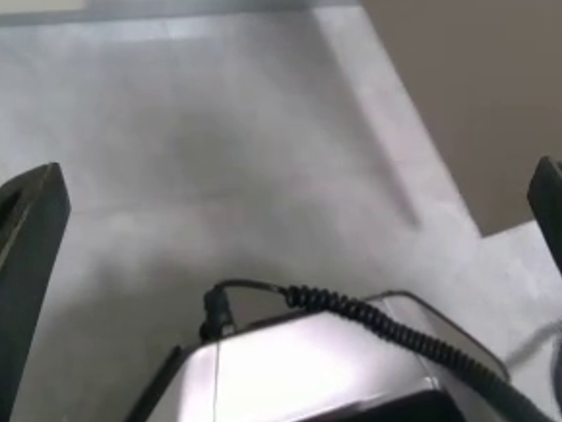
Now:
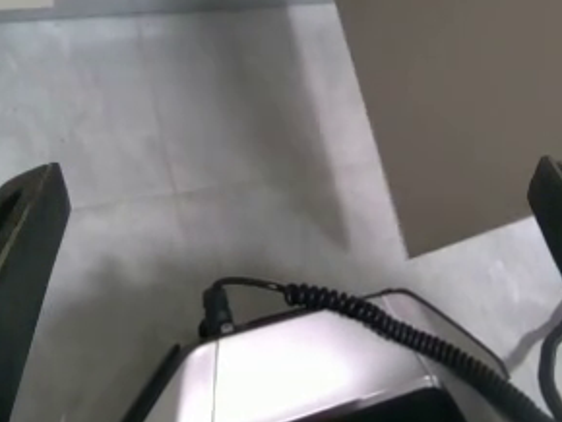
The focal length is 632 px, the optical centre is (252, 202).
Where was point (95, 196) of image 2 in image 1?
[122, 196]
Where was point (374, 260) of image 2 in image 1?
[394, 260]
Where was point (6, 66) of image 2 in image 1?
[37, 67]
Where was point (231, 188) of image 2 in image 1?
[256, 188]
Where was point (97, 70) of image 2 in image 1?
[125, 71]
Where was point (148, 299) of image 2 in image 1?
[176, 296]
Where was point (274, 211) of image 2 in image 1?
[298, 211]
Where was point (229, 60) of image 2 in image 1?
[253, 62]
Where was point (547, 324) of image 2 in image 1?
out of view
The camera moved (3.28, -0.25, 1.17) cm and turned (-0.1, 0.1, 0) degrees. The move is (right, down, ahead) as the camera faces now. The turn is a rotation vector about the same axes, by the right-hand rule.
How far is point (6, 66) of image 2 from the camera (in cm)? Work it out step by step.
In image 1: (37, 67)
Lens distortion: small
Corrected for the turn = (37, 67) rotated by (0.1, -0.1, 0) degrees = (36, 66)
Shift in x = 36 - 6 = 30 px
Pixels from centre = 36 - 252 = -216 px
Depth = (focal length · move right - pixels from centre · move ahead) / shift = (632 · 3.28 - (-216) · 1.17) / 30 = (2072.96 - (-252.72)) / 30 = 2325.68 / 30 = 77.5 cm
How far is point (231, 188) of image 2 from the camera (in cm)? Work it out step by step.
In image 1: (256, 188)
Lens distortion: small
Corrected for the turn = (256, 188) rotated by (0.1, -0.1, 0) degrees = (255, 187)
Shift in x = 255 - 231 = 24 px
Pixels from centre = 255 - 252 = 3 px
Depth = (focal length · move right - pixels from centre · move ahead) / shift = (632 · 3.28 - 3 · 1.17) / 24 = (2072.96 - 3.51) / 24 = 2069.45 / 24 = 86.2 cm
